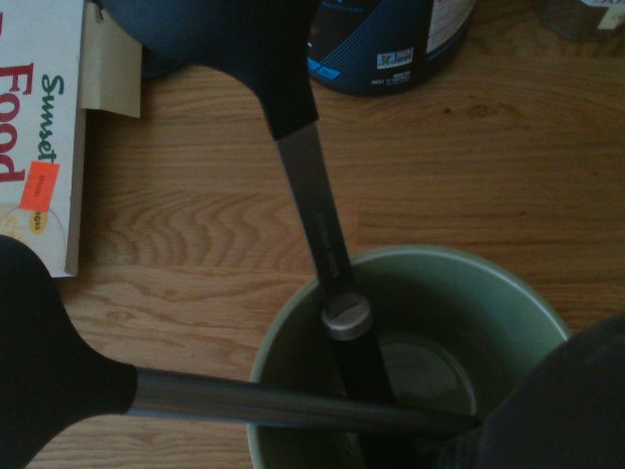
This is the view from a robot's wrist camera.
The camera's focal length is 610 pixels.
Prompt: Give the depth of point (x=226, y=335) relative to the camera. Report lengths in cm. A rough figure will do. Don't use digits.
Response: Thirty-eight centimetres.

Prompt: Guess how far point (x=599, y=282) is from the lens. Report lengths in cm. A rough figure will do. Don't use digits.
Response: Thirty-six centimetres.

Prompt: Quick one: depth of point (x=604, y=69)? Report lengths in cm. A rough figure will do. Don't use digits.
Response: Thirty-nine centimetres.

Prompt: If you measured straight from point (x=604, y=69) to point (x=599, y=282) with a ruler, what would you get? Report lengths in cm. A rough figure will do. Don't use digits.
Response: Fourteen centimetres.

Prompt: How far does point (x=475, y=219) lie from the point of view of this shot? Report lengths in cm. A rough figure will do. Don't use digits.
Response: Thirty-eight centimetres.

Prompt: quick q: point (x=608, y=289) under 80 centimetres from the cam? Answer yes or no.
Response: Yes.

